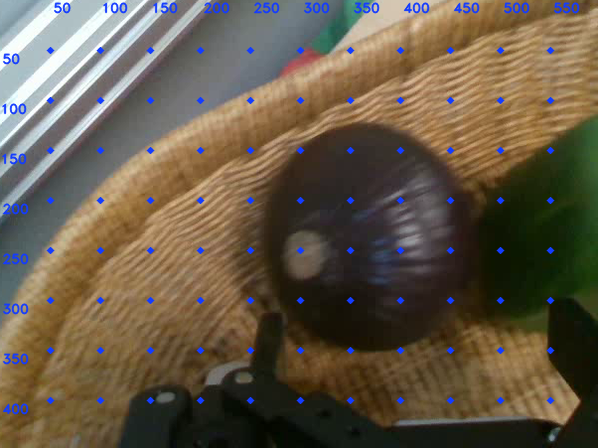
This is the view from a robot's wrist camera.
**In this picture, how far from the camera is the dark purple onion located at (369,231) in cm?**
18.2 cm

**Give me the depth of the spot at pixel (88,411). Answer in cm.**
21.8 cm

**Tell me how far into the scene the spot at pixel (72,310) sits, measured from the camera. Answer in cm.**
21.0 cm

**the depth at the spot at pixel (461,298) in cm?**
19.9 cm

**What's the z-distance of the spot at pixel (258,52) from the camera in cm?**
58.9 cm

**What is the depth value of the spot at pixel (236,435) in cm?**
11.5 cm

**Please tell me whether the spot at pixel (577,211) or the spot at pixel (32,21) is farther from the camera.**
the spot at pixel (32,21)

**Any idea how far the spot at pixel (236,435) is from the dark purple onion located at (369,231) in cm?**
8.4 cm

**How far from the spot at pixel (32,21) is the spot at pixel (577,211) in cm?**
36.5 cm

